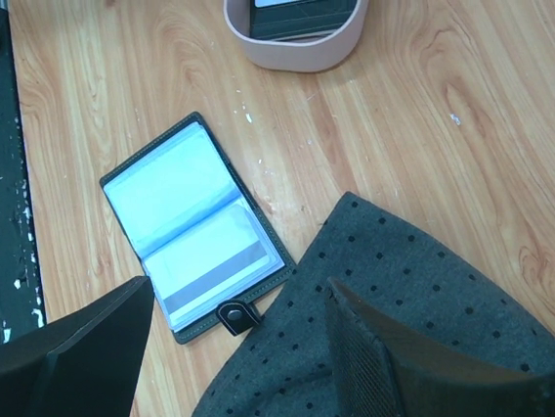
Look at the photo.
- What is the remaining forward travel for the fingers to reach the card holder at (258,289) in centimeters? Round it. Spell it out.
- eight centimetres
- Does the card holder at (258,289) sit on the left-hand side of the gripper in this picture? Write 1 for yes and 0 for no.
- 0
